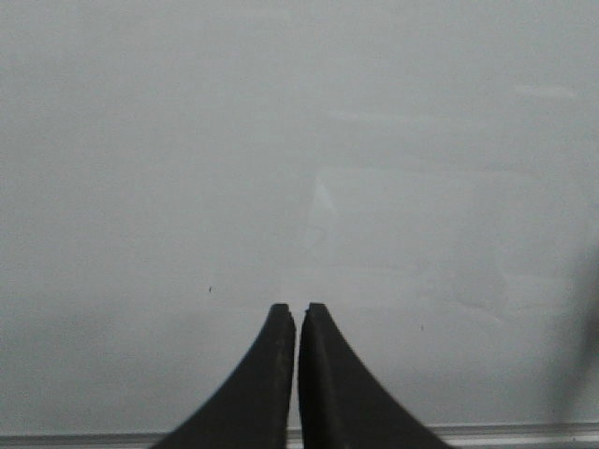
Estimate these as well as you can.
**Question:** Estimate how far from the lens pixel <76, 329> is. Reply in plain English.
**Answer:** The camera sees pixel <76, 329> at a depth of 190 millimeters.

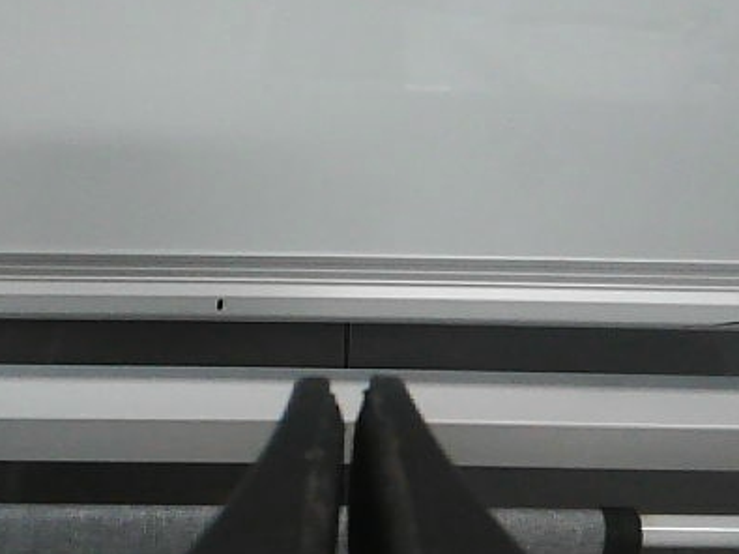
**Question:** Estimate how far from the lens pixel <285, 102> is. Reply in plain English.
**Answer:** The camera sees pixel <285, 102> at a depth of 182 millimeters.

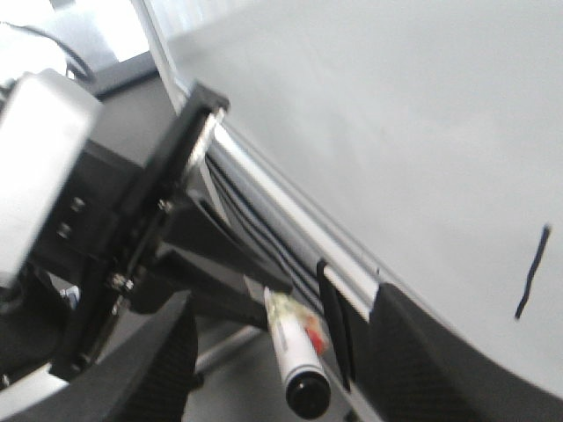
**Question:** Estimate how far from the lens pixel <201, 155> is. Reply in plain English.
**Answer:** The camera sees pixel <201, 155> at a depth of 225 millimeters.

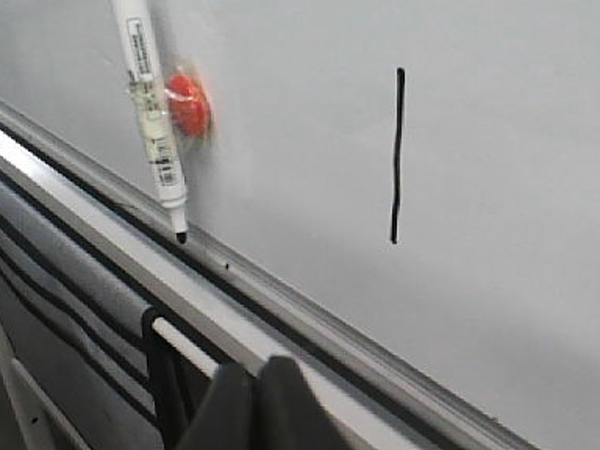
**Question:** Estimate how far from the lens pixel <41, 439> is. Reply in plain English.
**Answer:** The camera sees pixel <41, 439> at a depth of 1111 millimeters.

